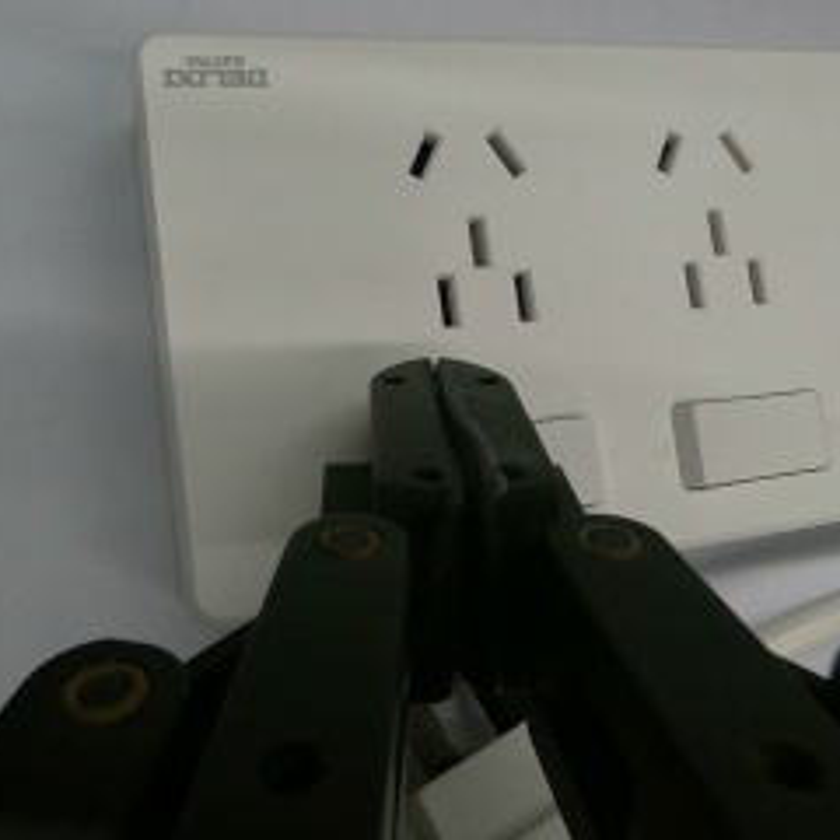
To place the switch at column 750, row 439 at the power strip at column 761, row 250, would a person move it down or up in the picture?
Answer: up
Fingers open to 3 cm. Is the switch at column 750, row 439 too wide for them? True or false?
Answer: false
